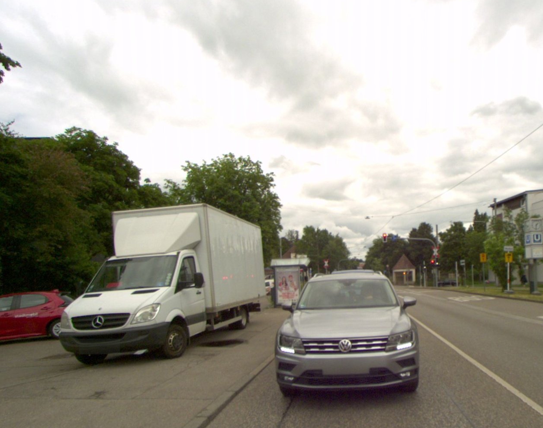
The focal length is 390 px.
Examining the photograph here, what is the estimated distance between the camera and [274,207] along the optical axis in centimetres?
5212

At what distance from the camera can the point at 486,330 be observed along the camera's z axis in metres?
10.2

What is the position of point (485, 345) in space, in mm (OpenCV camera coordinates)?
(4923, 2967, 7985)

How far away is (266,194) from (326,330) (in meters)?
48.5

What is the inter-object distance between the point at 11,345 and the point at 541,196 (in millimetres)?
48635

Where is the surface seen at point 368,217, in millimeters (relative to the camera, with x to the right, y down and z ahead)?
(10591, 365, 41690)

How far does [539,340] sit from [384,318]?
20.2ft

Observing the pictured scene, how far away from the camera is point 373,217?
1650 inches

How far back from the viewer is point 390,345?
420cm

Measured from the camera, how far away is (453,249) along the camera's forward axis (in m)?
56.4

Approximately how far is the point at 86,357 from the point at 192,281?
2298mm

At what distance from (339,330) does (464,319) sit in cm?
1067

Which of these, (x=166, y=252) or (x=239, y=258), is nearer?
(x=166, y=252)

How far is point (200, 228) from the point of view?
994 cm

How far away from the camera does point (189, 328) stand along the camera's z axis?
8745mm

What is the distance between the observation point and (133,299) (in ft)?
26.5

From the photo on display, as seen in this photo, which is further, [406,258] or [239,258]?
[406,258]

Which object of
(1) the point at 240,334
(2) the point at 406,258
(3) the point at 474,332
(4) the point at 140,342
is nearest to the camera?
(4) the point at 140,342

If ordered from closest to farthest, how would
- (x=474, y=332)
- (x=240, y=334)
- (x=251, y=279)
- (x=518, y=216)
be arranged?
(x=474, y=332)
(x=240, y=334)
(x=251, y=279)
(x=518, y=216)

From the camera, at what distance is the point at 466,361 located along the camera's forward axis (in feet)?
21.6

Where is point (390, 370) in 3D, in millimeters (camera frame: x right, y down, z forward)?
(1310, 1727, 4017)

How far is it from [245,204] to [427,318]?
3426cm

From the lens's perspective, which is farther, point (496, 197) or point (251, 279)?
point (496, 197)
